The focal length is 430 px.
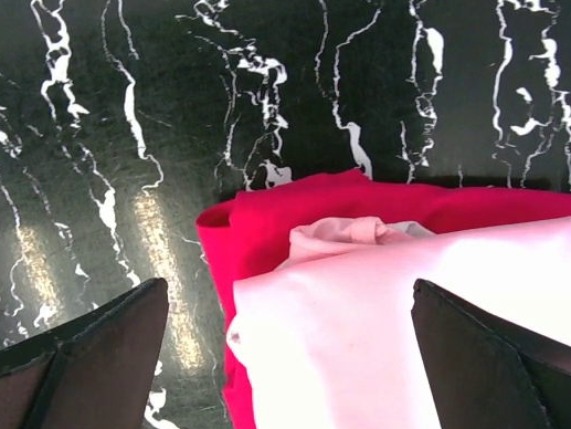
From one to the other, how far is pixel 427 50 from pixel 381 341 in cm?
18.0

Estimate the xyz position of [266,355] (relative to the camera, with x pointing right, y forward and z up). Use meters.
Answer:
(-0.011, 0.250, -0.083)

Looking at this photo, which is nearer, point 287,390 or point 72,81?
point 287,390

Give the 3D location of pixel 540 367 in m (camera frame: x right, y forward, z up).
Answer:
(0.045, 0.073, -0.027)

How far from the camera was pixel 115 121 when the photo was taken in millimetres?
291

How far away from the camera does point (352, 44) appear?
10.74 inches

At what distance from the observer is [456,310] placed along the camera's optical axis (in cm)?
10.9

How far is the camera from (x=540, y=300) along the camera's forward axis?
22.7 centimetres

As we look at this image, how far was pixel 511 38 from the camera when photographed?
26.7 centimetres

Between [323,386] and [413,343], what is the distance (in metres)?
0.060

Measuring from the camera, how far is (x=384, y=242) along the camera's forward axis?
0.244m

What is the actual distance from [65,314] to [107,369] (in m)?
0.262

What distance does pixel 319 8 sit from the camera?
269mm

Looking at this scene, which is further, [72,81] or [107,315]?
[72,81]

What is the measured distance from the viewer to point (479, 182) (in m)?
0.288

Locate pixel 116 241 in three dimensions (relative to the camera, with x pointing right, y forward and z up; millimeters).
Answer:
(-122, 311, -20)

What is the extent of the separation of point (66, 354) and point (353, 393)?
20.5 centimetres

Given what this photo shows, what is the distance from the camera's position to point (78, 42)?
281mm

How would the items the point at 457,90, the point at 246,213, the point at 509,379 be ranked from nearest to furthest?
the point at 509,379
the point at 246,213
the point at 457,90

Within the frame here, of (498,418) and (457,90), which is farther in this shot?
(457,90)

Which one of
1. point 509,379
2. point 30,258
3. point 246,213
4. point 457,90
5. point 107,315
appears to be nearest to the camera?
point 509,379

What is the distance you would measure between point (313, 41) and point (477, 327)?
223mm

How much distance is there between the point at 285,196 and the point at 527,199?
5.63 inches
